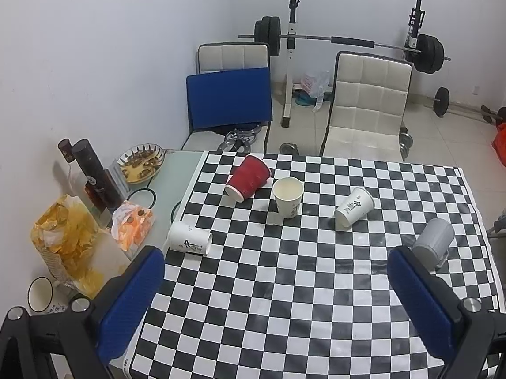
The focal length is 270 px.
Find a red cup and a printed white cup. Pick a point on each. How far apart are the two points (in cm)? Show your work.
Red cup: at (248, 177), depth ≈ 72.0 cm
Printed white cup: at (354, 207), depth ≈ 64.6 cm
Difference across the image ≈ 27.3 cm
Depth difference = 72.0 - 64.6 = 7.4 cm
Distance = sqrt(difference across the image^2 + depth difference^2) = sqrt(27.3^2 + 7.4^2) = 28.3 cm
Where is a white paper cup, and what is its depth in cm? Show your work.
Pixel: (287, 196)
Edges: (287, 177), (287, 218)
Span in the image = 218 - 177 = 41 px
Actual span ≈ 10.4 cm
Depth = focal length * actual span / span in the image = 270 * 10.4 / 41 = 68.5 cm
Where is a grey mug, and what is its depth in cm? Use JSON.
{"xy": [432, 242], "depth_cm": 54.5}
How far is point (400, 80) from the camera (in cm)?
123.1
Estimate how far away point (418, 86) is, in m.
2.359
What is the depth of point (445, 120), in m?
2.256
